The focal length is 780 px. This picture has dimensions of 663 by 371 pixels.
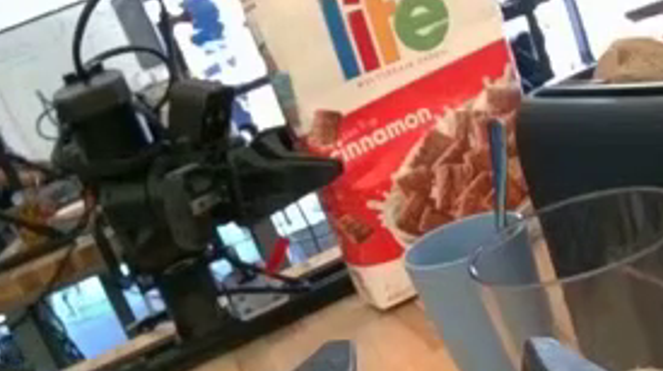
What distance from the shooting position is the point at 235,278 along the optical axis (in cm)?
83.2

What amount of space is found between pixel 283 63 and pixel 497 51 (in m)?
0.211

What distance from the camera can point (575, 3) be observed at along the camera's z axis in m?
4.451

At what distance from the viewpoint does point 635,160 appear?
1.046 ft

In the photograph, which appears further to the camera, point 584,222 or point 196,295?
point 196,295

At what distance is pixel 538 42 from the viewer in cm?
449.1

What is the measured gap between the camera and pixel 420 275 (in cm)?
46.8

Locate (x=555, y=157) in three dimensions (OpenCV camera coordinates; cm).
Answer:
(10.6, -1.3, 36.8)

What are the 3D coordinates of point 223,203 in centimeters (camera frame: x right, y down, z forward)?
(-8.1, 1.5, 59.7)

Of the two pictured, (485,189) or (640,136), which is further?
(485,189)

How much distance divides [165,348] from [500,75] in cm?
43.1

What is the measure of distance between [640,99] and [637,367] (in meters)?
0.106

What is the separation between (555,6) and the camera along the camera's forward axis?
4479 mm

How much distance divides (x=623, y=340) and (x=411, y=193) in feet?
1.423

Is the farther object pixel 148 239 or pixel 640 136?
pixel 148 239

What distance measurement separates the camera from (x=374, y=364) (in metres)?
0.594

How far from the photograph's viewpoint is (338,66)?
672 mm

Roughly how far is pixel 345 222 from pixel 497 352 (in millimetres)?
240

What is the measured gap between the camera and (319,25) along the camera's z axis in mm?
664

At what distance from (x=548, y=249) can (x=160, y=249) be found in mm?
436

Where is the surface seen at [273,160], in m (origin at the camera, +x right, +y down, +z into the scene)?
(-0.043, -0.018, 0.602)
